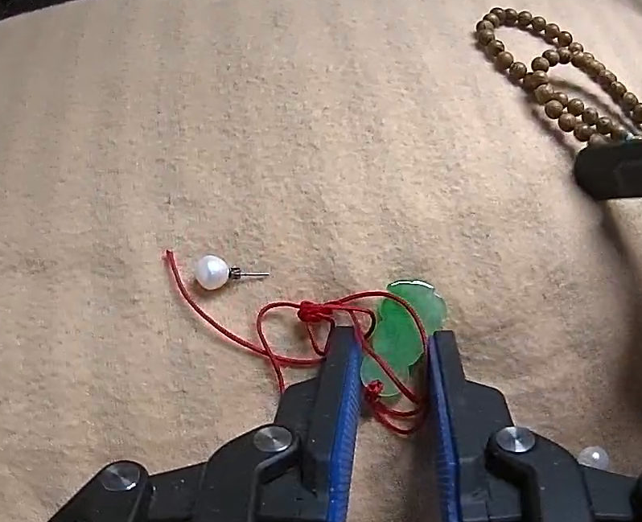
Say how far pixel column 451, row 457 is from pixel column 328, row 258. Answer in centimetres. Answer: 6.9 cm
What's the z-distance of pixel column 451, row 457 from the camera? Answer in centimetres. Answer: 7.8 cm
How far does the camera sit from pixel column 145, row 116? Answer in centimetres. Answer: 15.4 cm
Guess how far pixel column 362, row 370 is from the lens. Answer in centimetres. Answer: 12.1 cm
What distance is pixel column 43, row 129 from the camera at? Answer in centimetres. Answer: 15.1 cm
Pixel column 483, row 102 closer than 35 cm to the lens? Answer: Yes
